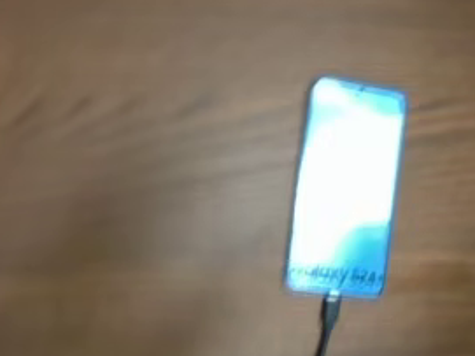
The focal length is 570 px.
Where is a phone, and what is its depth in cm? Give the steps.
Location: (344, 206)
Endpoints: (333, 292), (359, 84)
Size in the image = √((359 − 333)² + (292 − 84)²) = 210 px
Real size ≈ 15.7 cm
Distance = focal length × real size ÷ size in the image = 570 × 15.7 ÷ 210 = 42.6 cm
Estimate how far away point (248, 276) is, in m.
0.417
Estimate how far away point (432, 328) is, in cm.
44.9
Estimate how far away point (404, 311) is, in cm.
44.4
